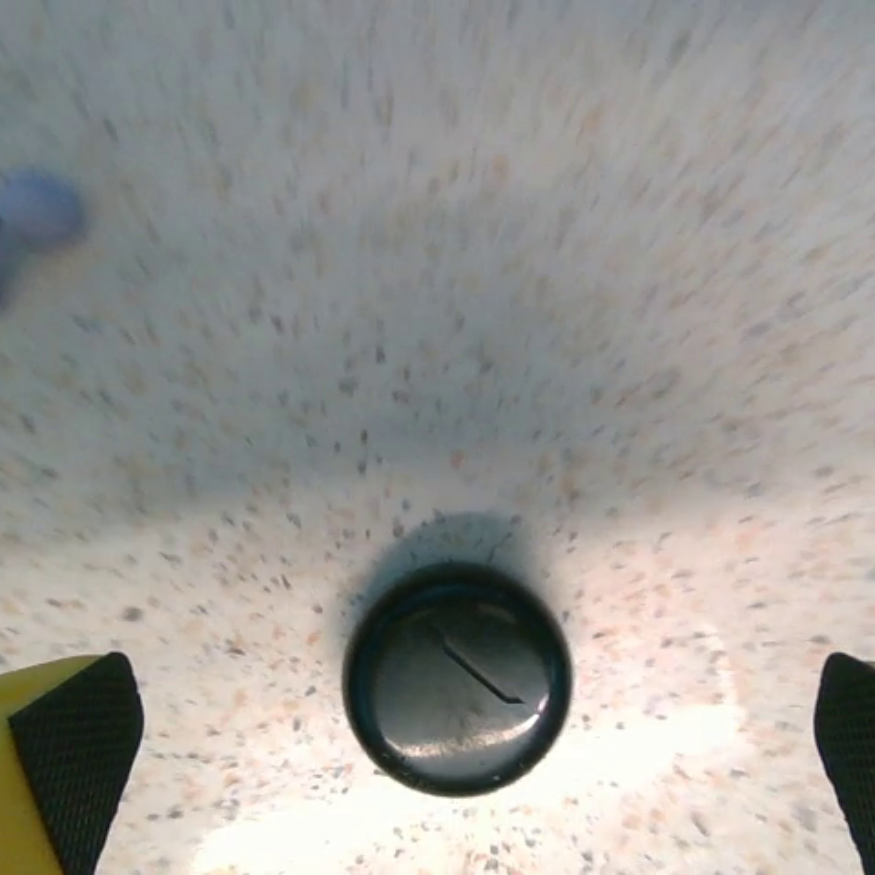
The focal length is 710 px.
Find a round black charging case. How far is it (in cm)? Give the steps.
Location: (458, 677)
Opposite edges: (375, 761), (536, 600)
Span in pixels = √((536 - 375)² + (761 - 600)²) = 228 px
Physical span ≈ 4.7 cm
Distance = focal length × physical span / span in pixels = 710 × 4.7 / 228 = 14.6 cm
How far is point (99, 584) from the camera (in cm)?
15.9
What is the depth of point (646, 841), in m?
0.167
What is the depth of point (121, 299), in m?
0.159
